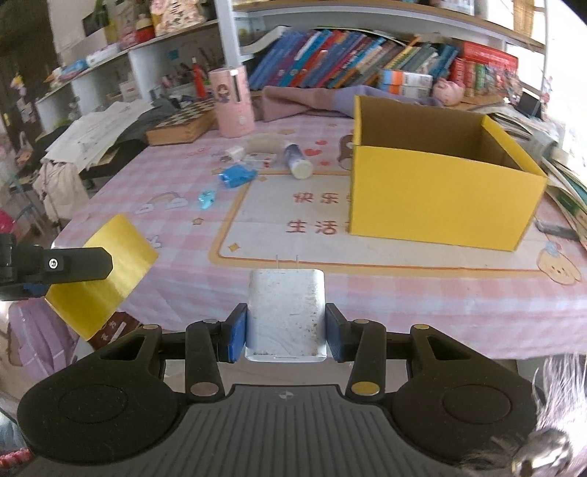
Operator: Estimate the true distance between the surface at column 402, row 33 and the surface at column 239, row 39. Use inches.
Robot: approximately 21.4 in
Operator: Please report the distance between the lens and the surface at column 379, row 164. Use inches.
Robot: approximately 10.1 in
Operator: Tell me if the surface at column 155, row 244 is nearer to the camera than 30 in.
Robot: yes
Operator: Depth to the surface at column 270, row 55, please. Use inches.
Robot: approximately 27.4 in
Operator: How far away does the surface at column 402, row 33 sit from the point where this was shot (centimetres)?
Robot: approximately 65.2 cm
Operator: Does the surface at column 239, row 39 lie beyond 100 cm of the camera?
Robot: no
